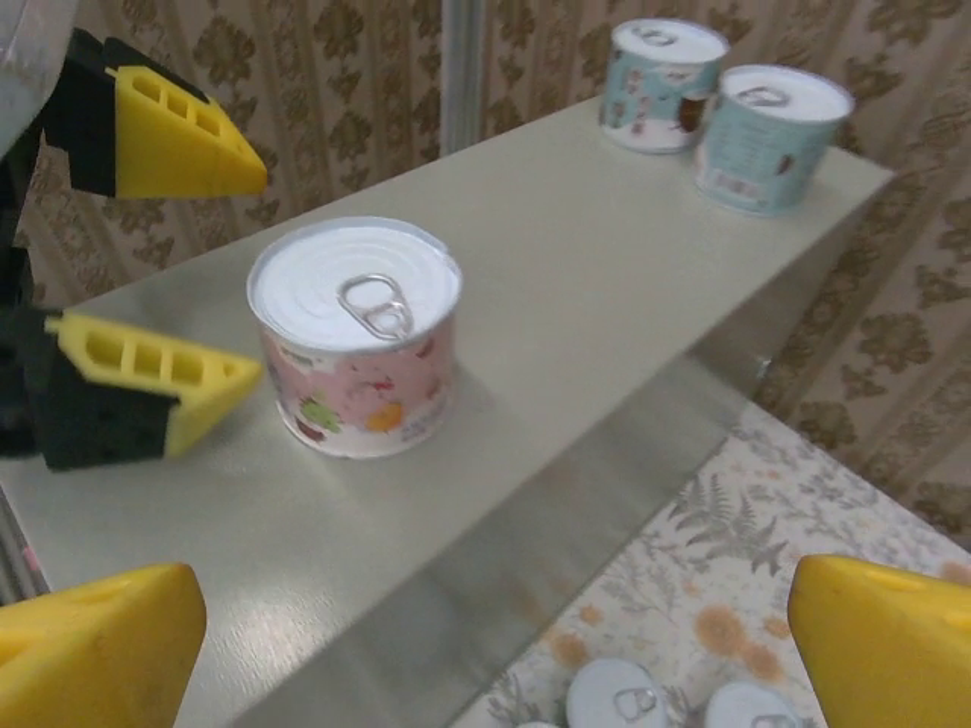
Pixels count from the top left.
From the camera's perspective, should a hand pushing the pink-labelled can seen at x=352, y=294 sideways away from the gripper start on its left or right side?
(A) right
(B) left
A
If objects were handed over in order from the top of the image to the bottom, which of the part-hidden can seen at x=777, y=117 or the pink-labelled can seen at x=352, y=294 would be handed over last?
(A) the pink-labelled can
(B) the part-hidden can
A
Suppose a caption reads 'the pink-labelled can seen at x=352, y=294 appears on the right side of the part-hidden can seen at x=777, y=117'. Is the caption in error?
(A) no
(B) yes
B
With x growing to the right, is centre_x minus the part-hidden can seen at x=777, y=117's x greater than zero?
(A) yes
(B) no
B
If the lens is focused on the part-hidden can seen at x=777, y=117, should I tell the photographer to turn the focus farther or nearer to sharpen the pink-labelled can seen at x=352, y=294?
(A) nearer
(B) farther
A
